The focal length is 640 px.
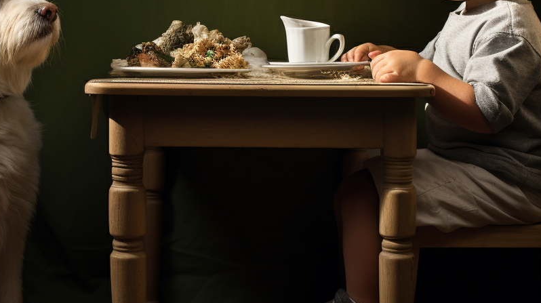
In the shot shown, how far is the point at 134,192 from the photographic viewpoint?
3.74ft

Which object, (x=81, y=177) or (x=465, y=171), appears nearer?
(x=465, y=171)

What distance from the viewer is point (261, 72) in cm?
143

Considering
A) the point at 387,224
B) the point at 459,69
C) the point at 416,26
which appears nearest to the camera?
the point at 387,224

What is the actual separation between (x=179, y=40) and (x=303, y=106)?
625 mm

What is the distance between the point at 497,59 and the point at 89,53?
1198 millimetres

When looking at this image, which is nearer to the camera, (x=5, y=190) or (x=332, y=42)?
(x=5, y=190)

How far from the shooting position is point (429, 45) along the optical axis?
1668 millimetres

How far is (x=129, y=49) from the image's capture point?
1952 mm

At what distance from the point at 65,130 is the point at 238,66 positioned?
0.82 m

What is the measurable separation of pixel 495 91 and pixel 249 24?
0.88 meters

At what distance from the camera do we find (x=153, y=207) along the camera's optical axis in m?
1.79

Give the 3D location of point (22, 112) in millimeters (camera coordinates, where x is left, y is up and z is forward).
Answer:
(550, 85, 1392)

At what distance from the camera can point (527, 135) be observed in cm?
137

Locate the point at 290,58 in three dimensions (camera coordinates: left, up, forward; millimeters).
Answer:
(-48, 226, 1560)

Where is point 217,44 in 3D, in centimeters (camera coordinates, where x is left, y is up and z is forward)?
(12, 25, 149)

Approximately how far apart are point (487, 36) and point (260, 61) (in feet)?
1.82

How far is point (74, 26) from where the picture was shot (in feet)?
6.29

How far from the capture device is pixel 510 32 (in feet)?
4.33

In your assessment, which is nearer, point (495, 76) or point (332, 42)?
point (495, 76)

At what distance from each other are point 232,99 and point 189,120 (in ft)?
0.27

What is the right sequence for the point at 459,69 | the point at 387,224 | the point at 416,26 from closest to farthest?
the point at 387,224
the point at 459,69
the point at 416,26

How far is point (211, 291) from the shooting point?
6.58 feet
